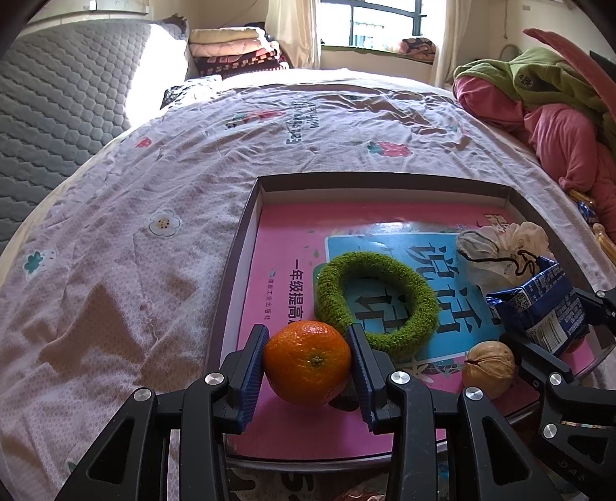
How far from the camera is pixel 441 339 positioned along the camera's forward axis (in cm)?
13.1

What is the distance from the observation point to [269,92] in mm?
618

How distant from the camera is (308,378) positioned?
8.7 cm

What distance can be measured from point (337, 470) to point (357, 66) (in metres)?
2.896

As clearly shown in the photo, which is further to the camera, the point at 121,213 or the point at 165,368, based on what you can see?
the point at 121,213

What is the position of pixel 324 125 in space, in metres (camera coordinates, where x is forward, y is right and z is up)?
(0.394, 0.028, 0.217)

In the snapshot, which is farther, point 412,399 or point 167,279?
point 167,279

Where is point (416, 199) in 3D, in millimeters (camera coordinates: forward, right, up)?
(237, 112, 54)

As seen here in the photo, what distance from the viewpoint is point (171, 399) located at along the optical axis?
6.5 centimetres

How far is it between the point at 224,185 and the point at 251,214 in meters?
0.088

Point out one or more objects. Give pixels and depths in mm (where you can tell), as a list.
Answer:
- shallow box (248, 216): 193 mm
- orange (307, 361): 90 mm
- pink book (273, 248): 196 mm
- green ring (376, 300)
- bed (123, 216): 218 mm

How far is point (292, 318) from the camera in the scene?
0.150 meters

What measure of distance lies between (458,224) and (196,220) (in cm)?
25.4

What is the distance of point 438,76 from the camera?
6.351 ft

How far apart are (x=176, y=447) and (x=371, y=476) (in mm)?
106

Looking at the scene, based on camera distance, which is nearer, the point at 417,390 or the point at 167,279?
the point at 417,390

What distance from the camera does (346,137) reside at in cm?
36.2

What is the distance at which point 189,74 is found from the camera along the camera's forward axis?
3.668 ft
